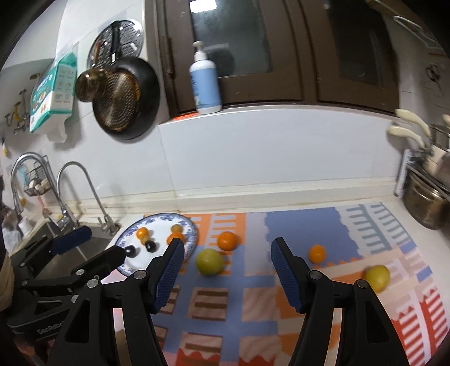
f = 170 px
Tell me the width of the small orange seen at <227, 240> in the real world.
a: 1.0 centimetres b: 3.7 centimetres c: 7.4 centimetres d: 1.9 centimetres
b
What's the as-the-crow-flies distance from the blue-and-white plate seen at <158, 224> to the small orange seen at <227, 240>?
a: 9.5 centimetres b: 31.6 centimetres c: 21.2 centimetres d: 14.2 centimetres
c
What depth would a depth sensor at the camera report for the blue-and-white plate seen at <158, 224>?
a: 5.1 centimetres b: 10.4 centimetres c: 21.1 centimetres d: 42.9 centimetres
d
